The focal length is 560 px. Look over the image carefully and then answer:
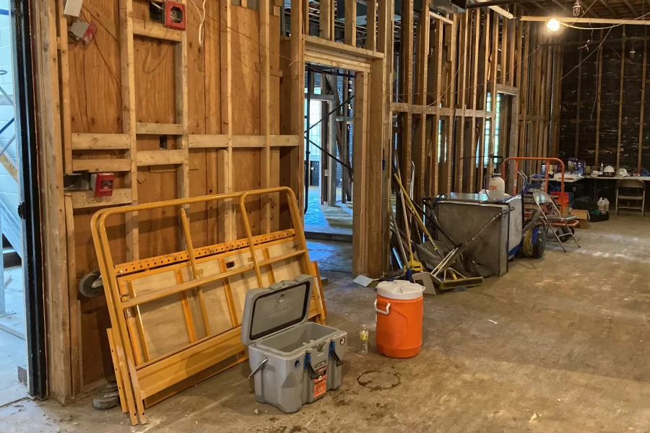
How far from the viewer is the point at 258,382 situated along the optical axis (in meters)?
3.11

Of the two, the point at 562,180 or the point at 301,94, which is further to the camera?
the point at 562,180

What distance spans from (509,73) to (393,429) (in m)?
7.38

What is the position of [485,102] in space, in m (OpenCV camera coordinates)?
(2.33, -1.65, 8.08)

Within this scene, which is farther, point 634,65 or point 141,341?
point 634,65

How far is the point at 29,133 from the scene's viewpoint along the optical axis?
2980 millimetres

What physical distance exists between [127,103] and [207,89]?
70cm

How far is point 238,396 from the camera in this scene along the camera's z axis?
3229 mm

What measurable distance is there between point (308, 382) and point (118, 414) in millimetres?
1034

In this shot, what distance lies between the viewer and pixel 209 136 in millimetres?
3799

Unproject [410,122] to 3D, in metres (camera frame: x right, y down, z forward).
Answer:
(0.96, -1.06, 6.26)

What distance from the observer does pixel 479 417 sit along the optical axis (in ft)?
9.91

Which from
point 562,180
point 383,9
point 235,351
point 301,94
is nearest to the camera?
point 235,351

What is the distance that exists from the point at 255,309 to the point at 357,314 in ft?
5.79

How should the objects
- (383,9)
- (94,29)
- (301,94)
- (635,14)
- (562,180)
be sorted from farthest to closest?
(635,14)
(562,180)
(383,9)
(301,94)
(94,29)

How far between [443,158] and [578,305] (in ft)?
9.13

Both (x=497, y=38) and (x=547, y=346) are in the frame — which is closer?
(x=547, y=346)

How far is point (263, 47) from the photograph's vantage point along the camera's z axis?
4.18m

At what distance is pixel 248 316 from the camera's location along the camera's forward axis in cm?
311

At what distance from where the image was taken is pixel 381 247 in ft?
19.4

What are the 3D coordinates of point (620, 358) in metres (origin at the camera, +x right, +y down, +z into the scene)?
(2.04, 0.98, 3.85)

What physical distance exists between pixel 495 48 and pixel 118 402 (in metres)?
7.20

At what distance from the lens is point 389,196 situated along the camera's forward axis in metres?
5.95
